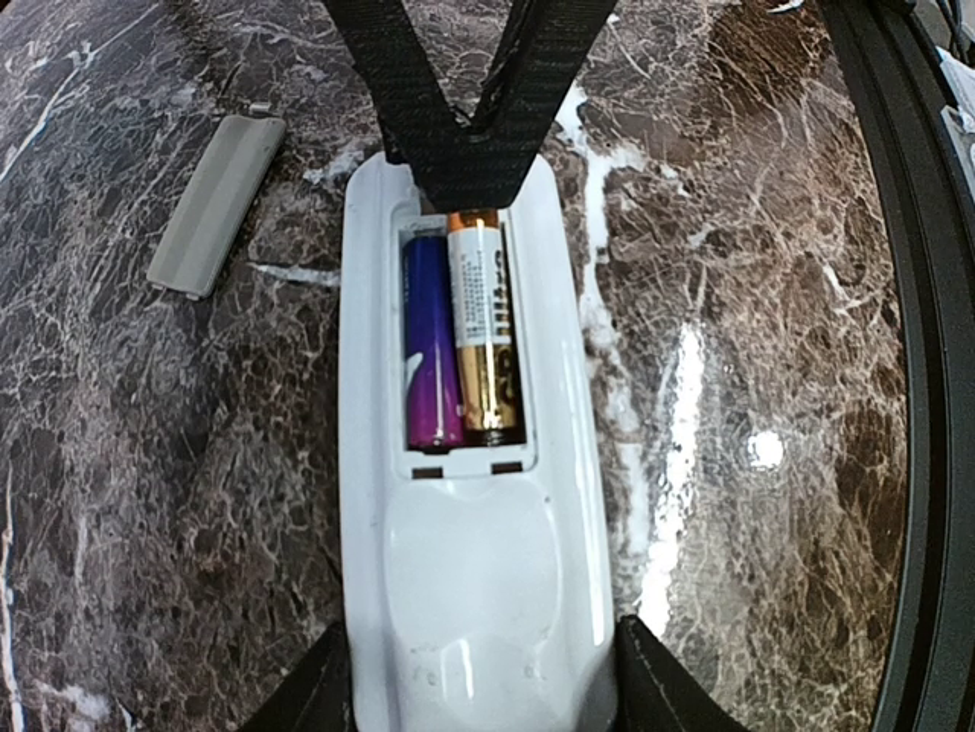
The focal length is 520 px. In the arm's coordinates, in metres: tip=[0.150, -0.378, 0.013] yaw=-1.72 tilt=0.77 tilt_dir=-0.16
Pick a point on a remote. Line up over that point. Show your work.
Remote: pixel (474, 580)
Going straight down, the gripper lands at: (487, 645)
Error right in the picture ≈ -0.002 m
Error up in the picture ≈ 0.015 m
Picture right, in the arm's axes = (cos(yaw), sin(yaw)) = (cos(-1.72), sin(-1.72)) = (-0.149, -0.989)
Picture up, in the arm's axes = (-sin(yaw), cos(yaw)) = (0.989, -0.149)
Move = error right * picture right + error up * picture up = -0.002 * (-0.149, -0.989) + 0.015 * (0.989, -0.149) = (0.015, 0.000) m
Target = tip + move = (0.150, -0.378) + (0.015, 0.000) = (0.165, -0.378) m
Length of the move = sqrt(0.015^2 + 0.000^2) = 0.015 m
Lined up before moving (within 0.02 m)? 0.015 < 0.02, so yes
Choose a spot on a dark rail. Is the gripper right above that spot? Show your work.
Dark rail: pixel (913, 382)
Going straight down, the gripper lands at: (487, 645)
Error right in the picture ≈ 0.123 m
Error up in the picture ≈ 0.053 m
Picture right, in the arm's axes = (cos(yaw), sin(yaw)) = (cos(-1.72), sin(-1.72)) = (-0.149, -0.989)
Picture up, in the arm's axes = (-sin(yaw), cos(yaw)) = (0.989, -0.149)
Move = error right * picture right + error up * picture up = 0.123 * (-0.149, -0.989) + 0.053 * (0.989, -0.149) = (0.034, -0.130) m
Target = tip + move = (0.150, -0.378) + (0.034, -0.130) = (0.184, -0.508) m
Length of the move = sqrt(0.034^2 + (-0.130)^2) = 0.134 m
Lined up (within 0.02 m)? 0.134 >= 0.02, so no
